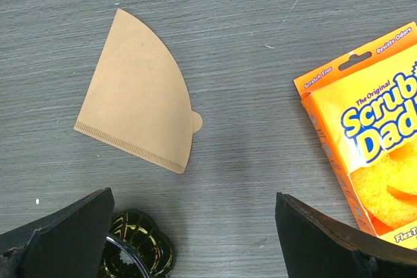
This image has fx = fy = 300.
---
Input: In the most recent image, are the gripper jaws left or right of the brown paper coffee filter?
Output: right
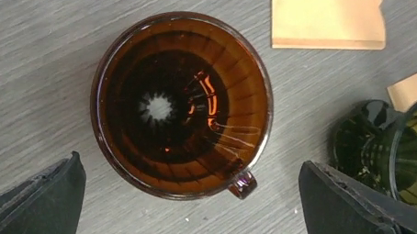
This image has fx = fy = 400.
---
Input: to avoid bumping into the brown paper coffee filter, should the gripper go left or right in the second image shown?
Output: left
